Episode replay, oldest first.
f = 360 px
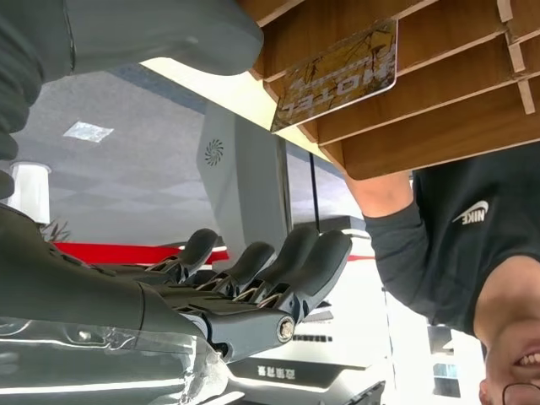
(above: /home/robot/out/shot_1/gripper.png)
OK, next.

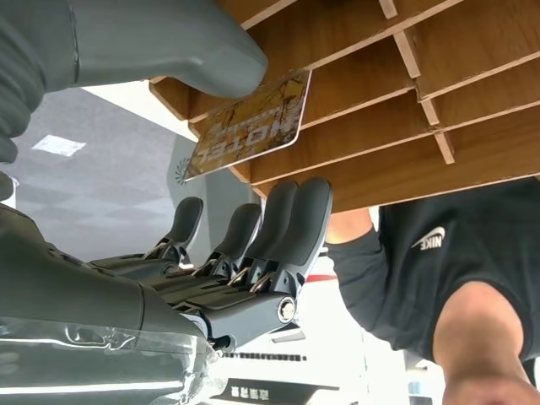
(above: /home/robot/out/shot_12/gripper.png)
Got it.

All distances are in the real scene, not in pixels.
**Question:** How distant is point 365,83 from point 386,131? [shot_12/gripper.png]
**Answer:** 0.027 m

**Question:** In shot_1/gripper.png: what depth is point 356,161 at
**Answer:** 0.227 m

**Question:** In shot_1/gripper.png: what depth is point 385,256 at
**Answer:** 0.618 m

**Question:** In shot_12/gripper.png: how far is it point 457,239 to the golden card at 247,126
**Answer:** 0.652 m

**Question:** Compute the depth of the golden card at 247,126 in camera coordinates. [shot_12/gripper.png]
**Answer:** 0.145 m

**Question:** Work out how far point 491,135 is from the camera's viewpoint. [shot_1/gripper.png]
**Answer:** 0.182 m

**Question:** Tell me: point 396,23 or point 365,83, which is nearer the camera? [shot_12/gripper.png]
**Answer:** point 396,23

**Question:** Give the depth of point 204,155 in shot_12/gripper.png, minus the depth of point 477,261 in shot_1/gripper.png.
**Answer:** -0.501 m

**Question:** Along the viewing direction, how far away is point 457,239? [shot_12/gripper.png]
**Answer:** 0.682 m

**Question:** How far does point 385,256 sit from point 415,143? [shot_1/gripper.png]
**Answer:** 0.446 m

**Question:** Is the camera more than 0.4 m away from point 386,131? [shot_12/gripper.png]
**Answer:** nope

